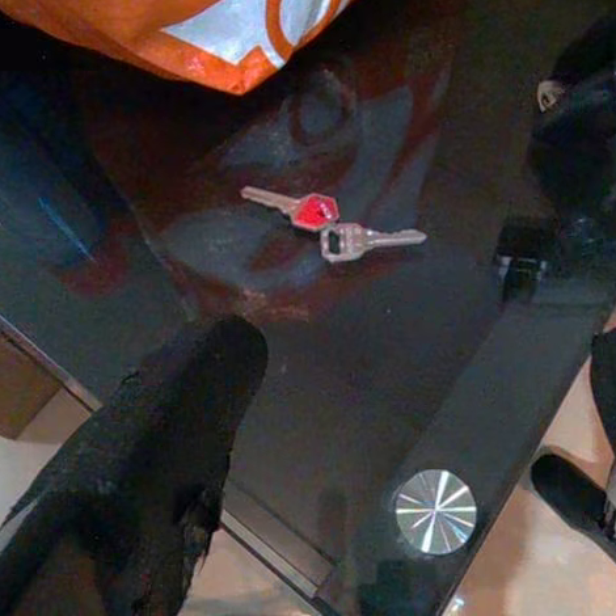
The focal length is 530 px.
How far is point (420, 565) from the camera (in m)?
0.19
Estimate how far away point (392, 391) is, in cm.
21.3
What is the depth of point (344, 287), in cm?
23.1
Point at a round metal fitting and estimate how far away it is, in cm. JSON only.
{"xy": [434, 511], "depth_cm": 19.3}
